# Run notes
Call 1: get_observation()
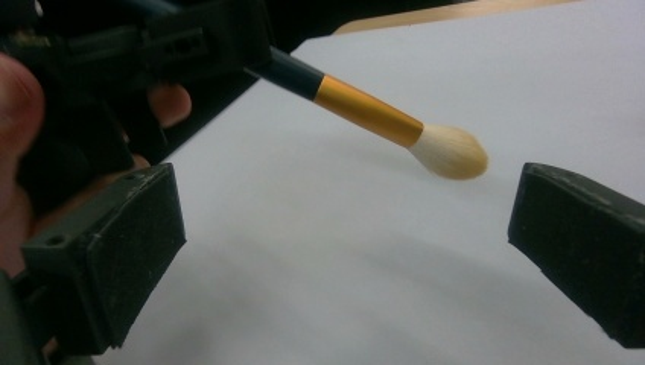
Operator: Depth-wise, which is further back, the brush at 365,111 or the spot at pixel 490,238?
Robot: the spot at pixel 490,238
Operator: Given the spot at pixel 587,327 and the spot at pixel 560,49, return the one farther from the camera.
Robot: the spot at pixel 560,49
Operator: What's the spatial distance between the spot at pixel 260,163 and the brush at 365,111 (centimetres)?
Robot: roughly 24.7 centimetres
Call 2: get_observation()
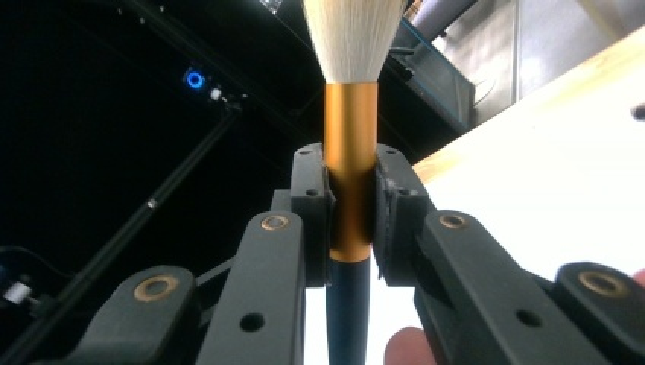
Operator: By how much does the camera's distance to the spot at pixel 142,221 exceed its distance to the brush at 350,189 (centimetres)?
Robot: roughly 96.6 centimetres
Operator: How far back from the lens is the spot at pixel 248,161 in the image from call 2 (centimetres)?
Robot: roughly 142.0 centimetres
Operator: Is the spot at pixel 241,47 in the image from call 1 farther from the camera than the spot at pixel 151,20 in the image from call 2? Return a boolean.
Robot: false
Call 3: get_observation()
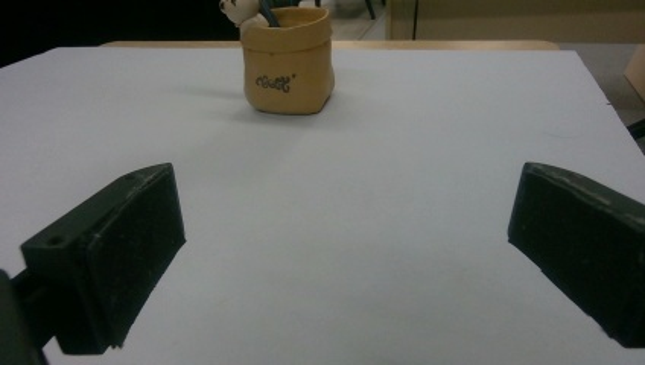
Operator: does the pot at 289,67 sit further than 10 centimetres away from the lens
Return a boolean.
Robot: true
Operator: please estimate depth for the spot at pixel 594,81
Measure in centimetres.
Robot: roughly 29.3 centimetres
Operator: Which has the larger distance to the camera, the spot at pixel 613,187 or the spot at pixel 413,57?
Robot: the spot at pixel 413,57
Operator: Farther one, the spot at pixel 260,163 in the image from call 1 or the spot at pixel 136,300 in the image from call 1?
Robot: the spot at pixel 260,163 in the image from call 1
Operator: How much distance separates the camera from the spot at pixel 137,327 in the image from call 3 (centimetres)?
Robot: roughly 15.7 centimetres
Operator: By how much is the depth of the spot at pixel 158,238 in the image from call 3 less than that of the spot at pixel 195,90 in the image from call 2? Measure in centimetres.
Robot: 129.3 centimetres
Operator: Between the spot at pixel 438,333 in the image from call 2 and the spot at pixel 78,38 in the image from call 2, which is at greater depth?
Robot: the spot at pixel 78,38 in the image from call 2
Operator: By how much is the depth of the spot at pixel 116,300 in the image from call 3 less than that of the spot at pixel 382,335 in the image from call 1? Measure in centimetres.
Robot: 11.5 centimetres
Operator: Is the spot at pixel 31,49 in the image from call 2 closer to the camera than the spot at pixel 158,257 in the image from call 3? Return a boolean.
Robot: false
